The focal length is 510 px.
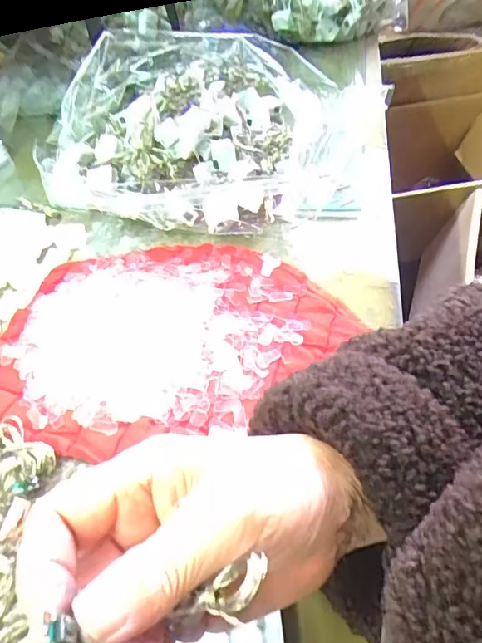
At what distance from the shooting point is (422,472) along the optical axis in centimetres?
19.4

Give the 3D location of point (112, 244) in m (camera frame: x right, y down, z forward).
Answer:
(-0.115, -0.069, 0.460)

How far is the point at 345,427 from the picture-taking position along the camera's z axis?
0.648 ft

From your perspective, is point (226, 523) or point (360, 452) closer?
point (226, 523)

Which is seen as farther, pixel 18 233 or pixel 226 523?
pixel 18 233

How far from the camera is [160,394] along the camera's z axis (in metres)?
0.339

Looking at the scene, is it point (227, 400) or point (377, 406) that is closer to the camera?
point (377, 406)

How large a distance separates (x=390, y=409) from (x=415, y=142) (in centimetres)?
89.1

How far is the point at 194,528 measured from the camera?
16.7 centimetres

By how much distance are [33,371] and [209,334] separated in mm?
128

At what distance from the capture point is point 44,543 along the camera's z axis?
159 millimetres

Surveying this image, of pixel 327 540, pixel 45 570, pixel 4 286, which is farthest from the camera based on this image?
pixel 4 286

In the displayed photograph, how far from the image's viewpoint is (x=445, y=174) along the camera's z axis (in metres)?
1.090

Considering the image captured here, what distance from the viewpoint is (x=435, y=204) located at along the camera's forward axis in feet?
2.544

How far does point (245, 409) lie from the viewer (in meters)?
0.333

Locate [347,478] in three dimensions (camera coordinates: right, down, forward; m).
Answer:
(0.042, 0.062, 0.201)

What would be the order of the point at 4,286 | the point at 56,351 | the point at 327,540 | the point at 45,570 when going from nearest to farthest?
the point at 45,570 → the point at 327,540 → the point at 56,351 → the point at 4,286

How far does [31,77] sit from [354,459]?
66.2cm

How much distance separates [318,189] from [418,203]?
1.224 ft

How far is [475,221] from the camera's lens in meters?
0.730

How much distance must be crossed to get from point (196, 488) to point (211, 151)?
1.174 feet

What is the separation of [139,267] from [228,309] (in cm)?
9.3

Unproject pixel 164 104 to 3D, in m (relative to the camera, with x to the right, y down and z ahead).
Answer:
(-0.071, -0.203, 0.480)
